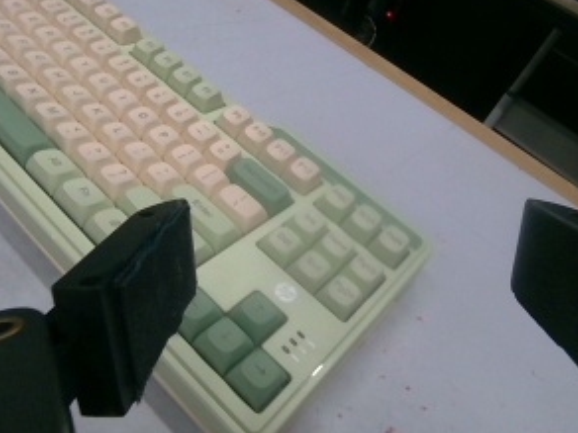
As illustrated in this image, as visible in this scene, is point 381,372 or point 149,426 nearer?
point 149,426

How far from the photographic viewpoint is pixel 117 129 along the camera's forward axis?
0.237m

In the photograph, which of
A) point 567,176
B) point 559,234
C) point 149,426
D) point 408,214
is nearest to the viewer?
point 559,234

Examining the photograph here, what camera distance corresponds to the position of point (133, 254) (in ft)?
0.249

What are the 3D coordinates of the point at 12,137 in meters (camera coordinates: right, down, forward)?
(-0.132, -0.038, 0.214)

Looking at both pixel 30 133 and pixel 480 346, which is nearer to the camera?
pixel 30 133

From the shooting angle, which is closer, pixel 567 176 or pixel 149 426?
pixel 149 426

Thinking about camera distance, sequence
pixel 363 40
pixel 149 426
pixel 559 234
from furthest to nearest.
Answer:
pixel 363 40 > pixel 149 426 > pixel 559 234

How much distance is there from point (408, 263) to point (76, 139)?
18.4 centimetres

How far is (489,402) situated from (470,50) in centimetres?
169.2

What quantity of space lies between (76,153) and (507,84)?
1.660 metres

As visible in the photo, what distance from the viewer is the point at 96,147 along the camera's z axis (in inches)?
8.80

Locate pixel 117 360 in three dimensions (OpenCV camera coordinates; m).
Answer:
(-0.026, 0.022, 0.069)

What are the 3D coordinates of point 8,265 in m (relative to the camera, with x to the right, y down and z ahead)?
(-0.123, 0.022, 0.199)

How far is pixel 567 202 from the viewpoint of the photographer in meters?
0.407

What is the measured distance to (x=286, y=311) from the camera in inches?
7.66

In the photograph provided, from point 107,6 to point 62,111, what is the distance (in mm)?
120

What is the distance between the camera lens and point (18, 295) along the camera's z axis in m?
0.191

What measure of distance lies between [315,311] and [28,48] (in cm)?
23.0

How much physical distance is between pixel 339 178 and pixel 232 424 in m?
0.155

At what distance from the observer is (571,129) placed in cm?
144.8

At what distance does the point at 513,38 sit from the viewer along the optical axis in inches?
58.18

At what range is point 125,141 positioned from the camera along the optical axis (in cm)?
23.4
